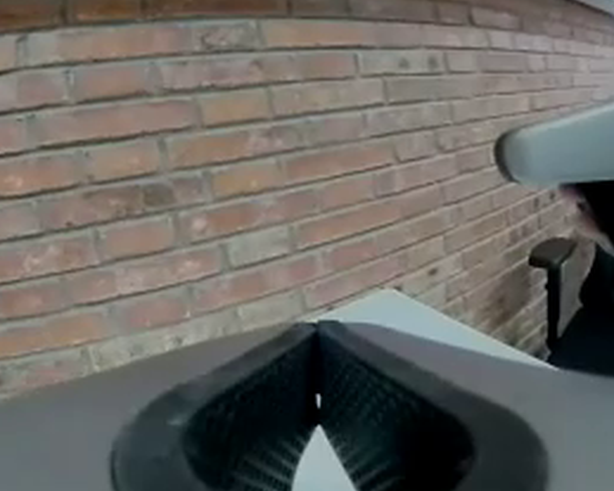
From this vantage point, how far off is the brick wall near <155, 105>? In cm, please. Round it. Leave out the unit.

46

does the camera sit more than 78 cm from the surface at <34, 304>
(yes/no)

no

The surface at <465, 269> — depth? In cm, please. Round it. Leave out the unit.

82

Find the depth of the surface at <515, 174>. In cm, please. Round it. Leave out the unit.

14

